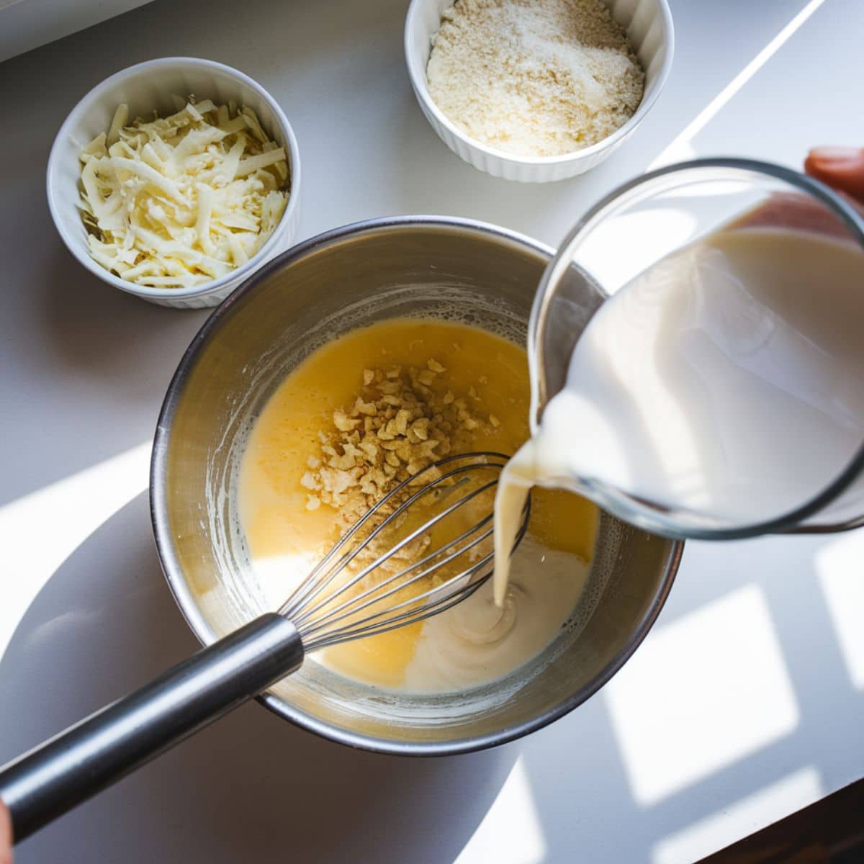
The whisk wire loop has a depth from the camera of 54.3 cm.
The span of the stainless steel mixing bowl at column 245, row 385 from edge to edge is 20.3 cm.
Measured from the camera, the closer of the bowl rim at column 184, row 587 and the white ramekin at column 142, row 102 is the bowl rim.
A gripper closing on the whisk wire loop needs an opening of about 4.9 cm.
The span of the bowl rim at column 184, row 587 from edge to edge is 18.6 cm.
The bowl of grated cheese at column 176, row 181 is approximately 10.1 cm in width.
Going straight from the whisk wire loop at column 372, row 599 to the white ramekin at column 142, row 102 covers 22.7 cm.
